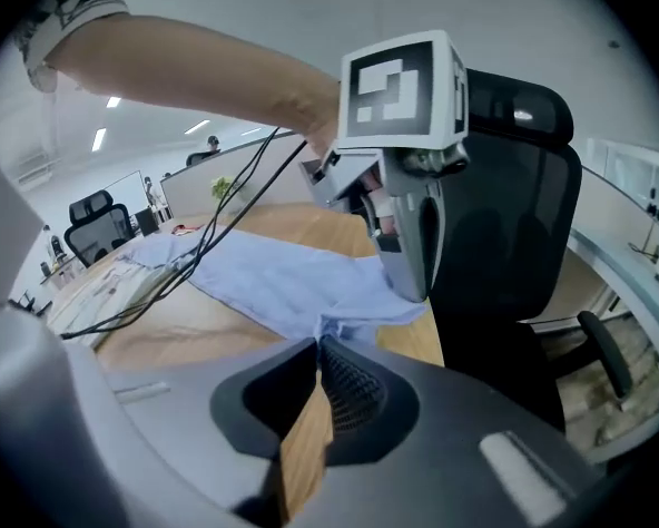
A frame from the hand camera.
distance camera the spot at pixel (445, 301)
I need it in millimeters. 443 millimeters.
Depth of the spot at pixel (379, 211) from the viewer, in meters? 0.112 meters.
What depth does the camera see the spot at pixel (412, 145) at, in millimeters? 65 millimeters.
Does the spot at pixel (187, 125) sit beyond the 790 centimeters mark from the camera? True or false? False.
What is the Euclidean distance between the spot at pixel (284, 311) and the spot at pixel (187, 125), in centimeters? 721.6 centimeters.
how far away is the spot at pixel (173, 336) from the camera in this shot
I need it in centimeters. 13.0 centimeters.
